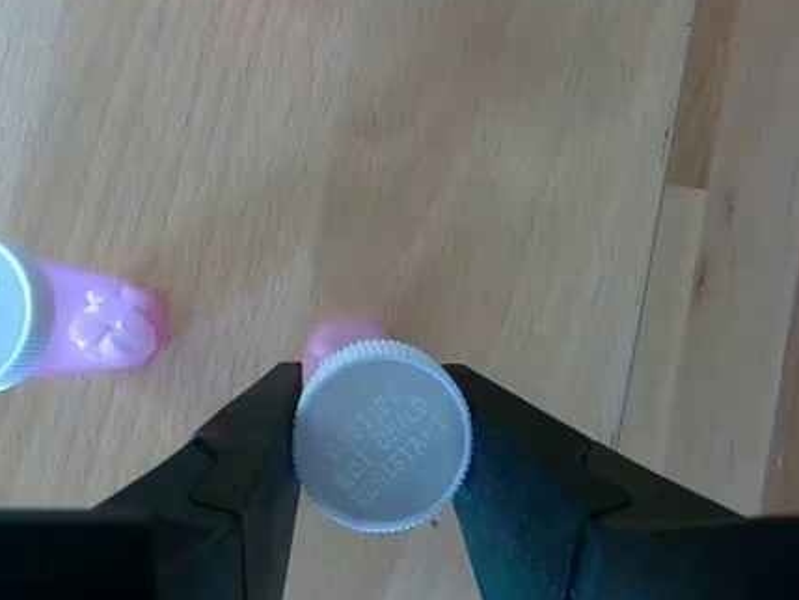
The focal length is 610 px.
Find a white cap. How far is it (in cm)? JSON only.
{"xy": [382, 423], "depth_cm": 8.6}
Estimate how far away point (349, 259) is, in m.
0.151
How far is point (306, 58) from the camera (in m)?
0.156
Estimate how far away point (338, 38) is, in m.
0.155
